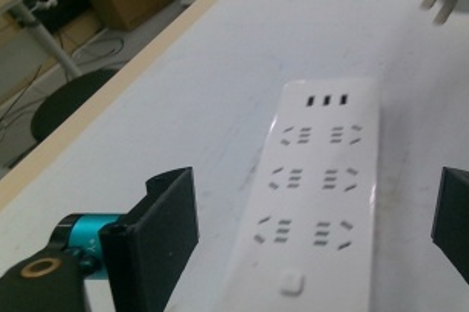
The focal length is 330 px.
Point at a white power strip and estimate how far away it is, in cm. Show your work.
Position in the image: (321, 207)
Edge pixels: (249, 194), (374, 220)
Size in the image = √((374 − 249)² + (220 − 194)²) = 128 px
True size ≈ 8.7 cm
Depth = focal length × true size / size in the image = 330 × 8.7 / 128 = 22.4 cm
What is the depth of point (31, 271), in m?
0.064
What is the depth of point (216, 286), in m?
0.231
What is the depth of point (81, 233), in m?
0.079
